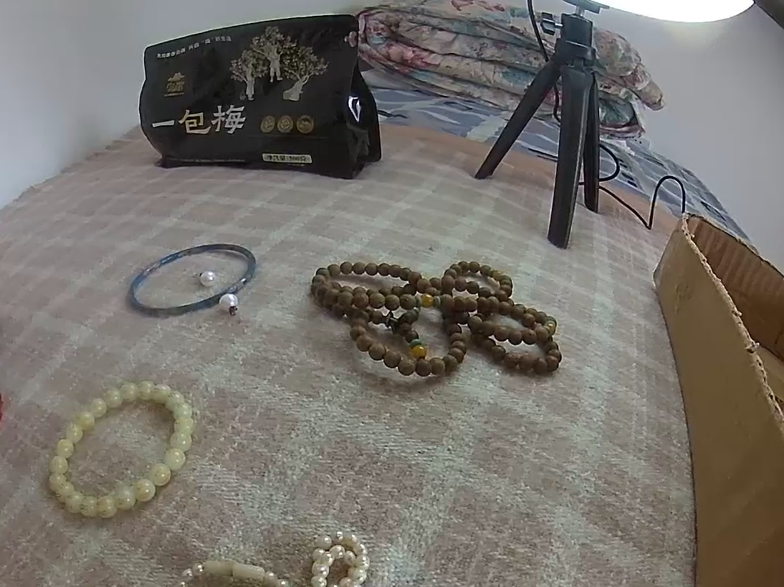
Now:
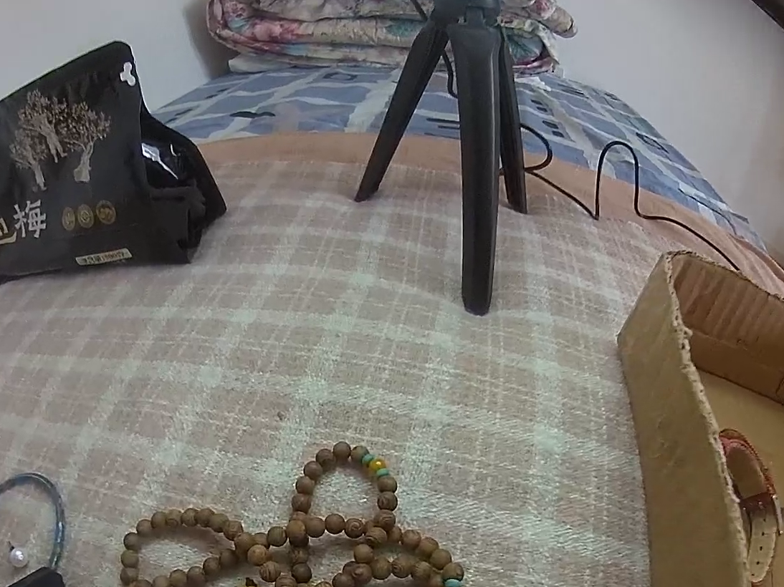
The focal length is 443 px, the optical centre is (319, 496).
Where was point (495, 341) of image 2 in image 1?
[570, 257]
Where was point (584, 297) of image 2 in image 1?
[632, 258]
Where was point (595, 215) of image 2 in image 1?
[648, 226]
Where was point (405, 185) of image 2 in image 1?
[512, 177]
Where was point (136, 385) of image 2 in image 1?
[322, 218]
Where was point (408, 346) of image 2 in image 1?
[515, 241]
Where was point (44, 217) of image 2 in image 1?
[243, 120]
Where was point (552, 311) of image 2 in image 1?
[609, 258]
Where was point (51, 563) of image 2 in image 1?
[240, 282]
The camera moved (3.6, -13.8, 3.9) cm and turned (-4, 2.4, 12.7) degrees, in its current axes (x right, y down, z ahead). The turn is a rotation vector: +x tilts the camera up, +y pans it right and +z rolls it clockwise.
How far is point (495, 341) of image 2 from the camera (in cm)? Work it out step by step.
Same point in image 1: (570, 257)
Lens distortion: too large to triangulate
Depth ≈ 18.4 cm
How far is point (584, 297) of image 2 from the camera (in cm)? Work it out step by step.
Same point in image 1: (632, 258)
Lens distortion: too large to triangulate
Depth ≈ 19.5 cm
